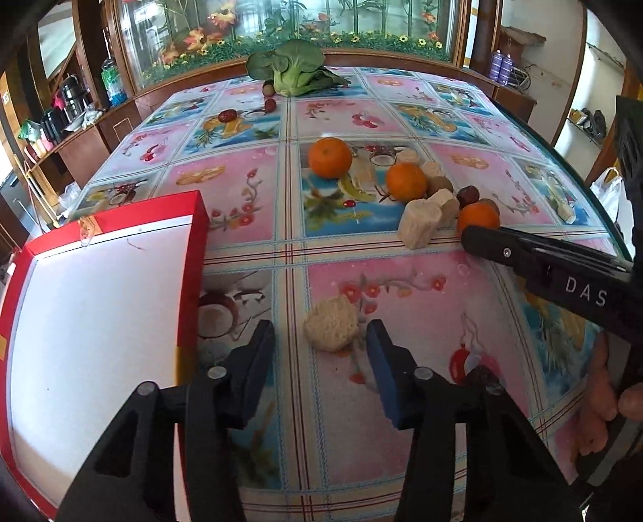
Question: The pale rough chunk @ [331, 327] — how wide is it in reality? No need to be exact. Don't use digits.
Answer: Three centimetres.

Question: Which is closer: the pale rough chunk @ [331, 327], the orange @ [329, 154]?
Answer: The pale rough chunk.

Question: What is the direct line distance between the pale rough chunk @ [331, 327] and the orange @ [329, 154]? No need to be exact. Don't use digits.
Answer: Thirteen centimetres.

